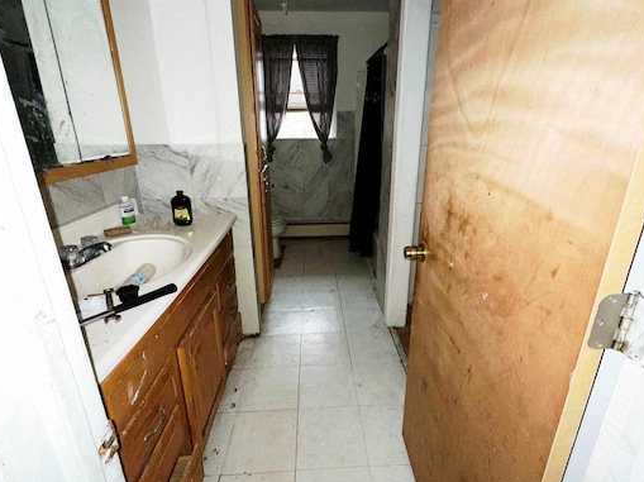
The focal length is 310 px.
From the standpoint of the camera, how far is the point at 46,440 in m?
0.41

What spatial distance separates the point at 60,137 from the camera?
1154mm

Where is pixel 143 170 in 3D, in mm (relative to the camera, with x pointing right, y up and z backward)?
(-946, 379, -1666)

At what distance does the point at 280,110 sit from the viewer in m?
3.29

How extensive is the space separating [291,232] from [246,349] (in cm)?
193

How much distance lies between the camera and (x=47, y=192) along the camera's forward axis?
1.10 m

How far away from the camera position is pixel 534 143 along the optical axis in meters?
0.51

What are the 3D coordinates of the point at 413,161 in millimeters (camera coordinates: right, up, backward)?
(536, 469, -1810)

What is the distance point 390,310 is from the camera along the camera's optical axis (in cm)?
213

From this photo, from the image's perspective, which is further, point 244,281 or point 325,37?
point 325,37

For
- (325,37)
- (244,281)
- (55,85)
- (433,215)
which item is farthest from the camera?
(325,37)

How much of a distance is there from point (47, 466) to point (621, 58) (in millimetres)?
881

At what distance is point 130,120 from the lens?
5.12 ft

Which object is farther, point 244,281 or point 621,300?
point 244,281

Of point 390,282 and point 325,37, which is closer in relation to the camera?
point 390,282

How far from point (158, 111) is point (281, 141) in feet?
6.47

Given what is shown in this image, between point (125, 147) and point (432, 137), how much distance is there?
141 cm

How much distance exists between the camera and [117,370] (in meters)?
0.70

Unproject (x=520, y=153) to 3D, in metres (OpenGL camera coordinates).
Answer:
(0.35, 0.16, -0.55)

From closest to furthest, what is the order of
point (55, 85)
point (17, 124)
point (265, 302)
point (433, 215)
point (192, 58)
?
point (17, 124) → point (433, 215) → point (55, 85) → point (192, 58) → point (265, 302)

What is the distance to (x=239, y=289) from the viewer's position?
77.1 inches

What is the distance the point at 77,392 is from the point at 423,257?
34.6 inches

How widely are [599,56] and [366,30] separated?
11.1 feet
